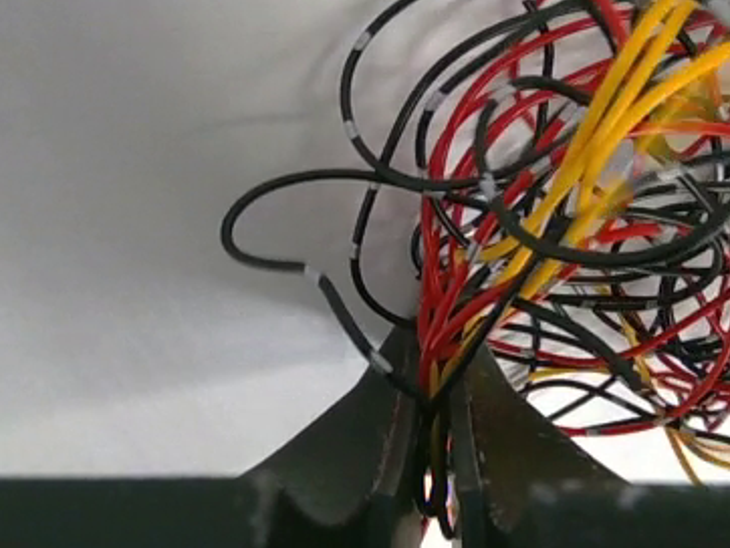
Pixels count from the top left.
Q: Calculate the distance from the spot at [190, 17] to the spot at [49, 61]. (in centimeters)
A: roughly 1.9 centimeters
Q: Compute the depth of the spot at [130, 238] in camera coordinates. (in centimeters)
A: roughly 11.9 centimeters
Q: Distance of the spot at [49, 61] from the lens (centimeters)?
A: roughly 10.2 centimeters
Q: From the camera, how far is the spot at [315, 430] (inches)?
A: roughly 3.6 inches
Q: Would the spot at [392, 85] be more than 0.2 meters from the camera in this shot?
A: no
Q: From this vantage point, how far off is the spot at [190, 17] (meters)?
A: roughly 0.103 meters
